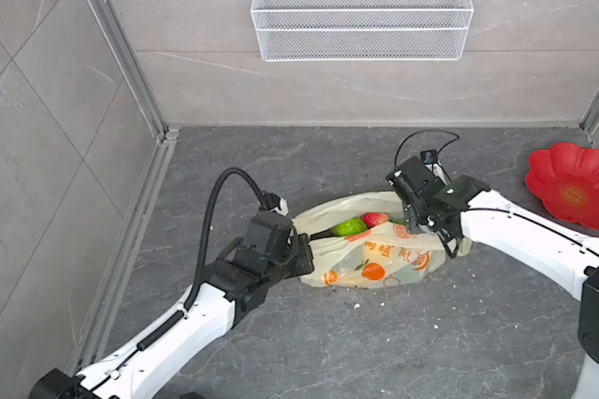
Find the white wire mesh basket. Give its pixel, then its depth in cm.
(318, 13), 98.7 cm
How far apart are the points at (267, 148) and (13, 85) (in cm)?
56.0
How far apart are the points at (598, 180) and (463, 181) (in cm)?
63.5
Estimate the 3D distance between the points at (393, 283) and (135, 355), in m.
0.548
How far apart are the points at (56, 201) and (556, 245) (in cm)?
87.2
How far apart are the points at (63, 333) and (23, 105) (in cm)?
45.9
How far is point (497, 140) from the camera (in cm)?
121.2
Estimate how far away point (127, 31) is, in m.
1.046
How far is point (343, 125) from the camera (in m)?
1.243
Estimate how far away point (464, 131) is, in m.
1.219
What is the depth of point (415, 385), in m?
0.819
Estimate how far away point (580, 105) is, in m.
1.235
